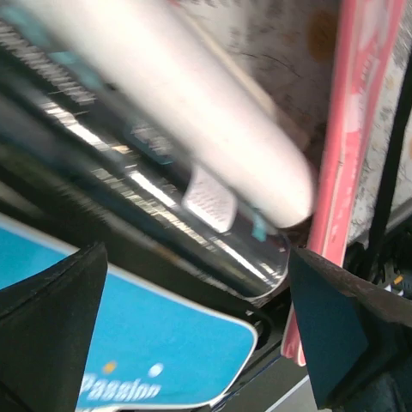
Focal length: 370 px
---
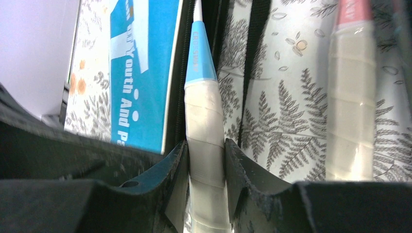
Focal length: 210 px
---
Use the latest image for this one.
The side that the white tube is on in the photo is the right.
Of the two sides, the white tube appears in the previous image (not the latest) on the left.
